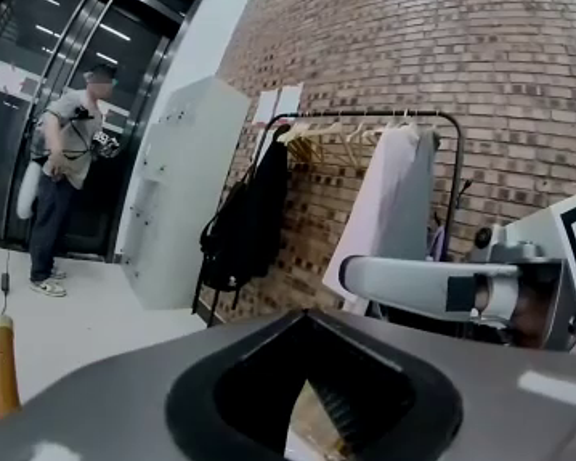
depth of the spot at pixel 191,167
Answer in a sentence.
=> The camera is 1.63 metres from the spot at pixel 191,167.
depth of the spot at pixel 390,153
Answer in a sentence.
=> The camera is 0.63 metres from the spot at pixel 390,153.
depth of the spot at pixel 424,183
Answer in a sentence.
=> The camera is 0.57 metres from the spot at pixel 424,183.
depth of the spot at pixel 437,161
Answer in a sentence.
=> The camera is 0.93 metres from the spot at pixel 437,161.
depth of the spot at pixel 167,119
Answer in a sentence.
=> The camera is 1.87 metres from the spot at pixel 167,119.
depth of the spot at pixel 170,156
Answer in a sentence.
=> The camera is 1.69 metres from the spot at pixel 170,156.
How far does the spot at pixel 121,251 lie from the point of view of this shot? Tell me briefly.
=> Maybe 2.18 metres.
